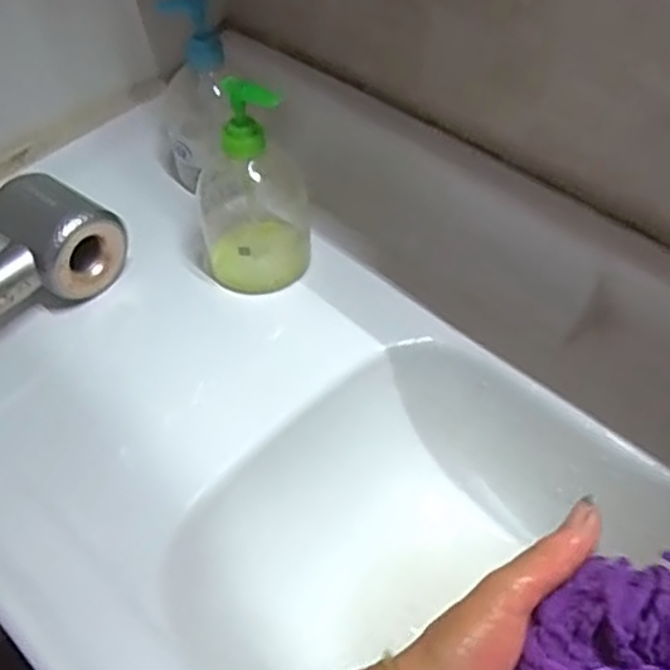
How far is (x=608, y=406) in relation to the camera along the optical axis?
1.923ft

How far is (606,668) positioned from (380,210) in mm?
402

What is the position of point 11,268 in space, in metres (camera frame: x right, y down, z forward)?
(-0.242, -0.050, 0.570)

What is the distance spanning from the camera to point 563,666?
0.324 metres

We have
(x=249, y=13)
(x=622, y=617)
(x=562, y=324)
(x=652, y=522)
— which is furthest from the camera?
(x=249, y=13)

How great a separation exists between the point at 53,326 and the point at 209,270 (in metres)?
0.135

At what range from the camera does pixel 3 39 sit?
0.609m

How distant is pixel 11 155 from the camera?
67.6 cm

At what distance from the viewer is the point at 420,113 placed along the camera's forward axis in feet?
2.089

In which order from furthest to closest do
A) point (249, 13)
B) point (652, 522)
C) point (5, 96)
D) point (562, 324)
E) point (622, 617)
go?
point (249, 13)
point (5, 96)
point (562, 324)
point (652, 522)
point (622, 617)

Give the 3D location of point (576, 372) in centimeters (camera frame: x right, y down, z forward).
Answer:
(18.6, 2.9, 58.9)

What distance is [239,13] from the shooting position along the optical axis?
728 mm

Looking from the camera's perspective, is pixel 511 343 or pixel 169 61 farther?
pixel 169 61

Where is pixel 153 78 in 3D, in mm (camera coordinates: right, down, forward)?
(-176, -248, 741)

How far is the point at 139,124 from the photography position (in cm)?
68.5

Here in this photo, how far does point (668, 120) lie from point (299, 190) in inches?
10.31

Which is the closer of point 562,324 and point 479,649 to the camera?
point 479,649

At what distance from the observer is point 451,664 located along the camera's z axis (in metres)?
0.320

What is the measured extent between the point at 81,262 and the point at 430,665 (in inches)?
16.07

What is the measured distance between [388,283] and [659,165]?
0.722ft

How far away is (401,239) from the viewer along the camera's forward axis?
626mm

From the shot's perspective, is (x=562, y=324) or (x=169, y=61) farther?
(x=169, y=61)

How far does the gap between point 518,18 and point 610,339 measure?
0.842 ft
